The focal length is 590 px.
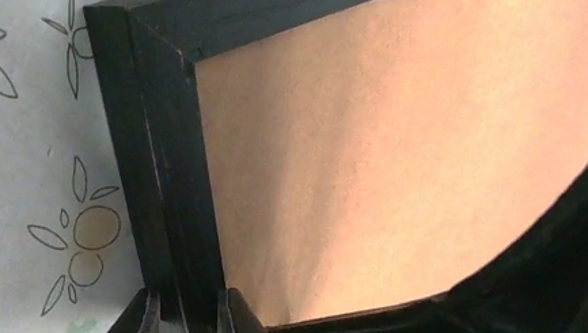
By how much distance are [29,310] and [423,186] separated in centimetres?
14.9

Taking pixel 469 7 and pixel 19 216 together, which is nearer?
pixel 19 216

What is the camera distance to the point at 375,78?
188mm

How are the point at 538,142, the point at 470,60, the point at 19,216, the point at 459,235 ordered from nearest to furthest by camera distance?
the point at 19,216, the point at 470,60, the point at 459,235, the point at 538,142

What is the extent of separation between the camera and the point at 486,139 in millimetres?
253

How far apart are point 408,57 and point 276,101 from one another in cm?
6.0

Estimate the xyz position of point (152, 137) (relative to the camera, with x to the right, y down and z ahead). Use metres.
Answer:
(-0.031, -0.006, 0.124)

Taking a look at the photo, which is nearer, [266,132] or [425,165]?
[266,132]

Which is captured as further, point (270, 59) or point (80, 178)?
point (270, 59)

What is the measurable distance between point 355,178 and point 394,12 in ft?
0.168

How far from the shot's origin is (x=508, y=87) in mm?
256

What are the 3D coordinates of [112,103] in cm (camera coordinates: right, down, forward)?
(-4.0, -1.4, 12.4)

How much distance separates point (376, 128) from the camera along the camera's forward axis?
19.4 cm

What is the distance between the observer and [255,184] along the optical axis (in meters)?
0.157

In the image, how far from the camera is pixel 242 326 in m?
0.107

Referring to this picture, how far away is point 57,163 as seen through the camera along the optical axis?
119 mm

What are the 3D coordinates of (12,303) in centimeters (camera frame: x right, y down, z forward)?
(-6.1, 2.9, 11.7)

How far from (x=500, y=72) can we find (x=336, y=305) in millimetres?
116

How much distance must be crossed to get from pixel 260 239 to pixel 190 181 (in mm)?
36

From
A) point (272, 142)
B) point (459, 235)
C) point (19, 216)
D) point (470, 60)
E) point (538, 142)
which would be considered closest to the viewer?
point (19, 216)

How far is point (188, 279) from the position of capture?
0.140 meters

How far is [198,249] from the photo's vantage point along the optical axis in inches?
5.54

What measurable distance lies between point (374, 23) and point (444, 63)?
0.044 metres
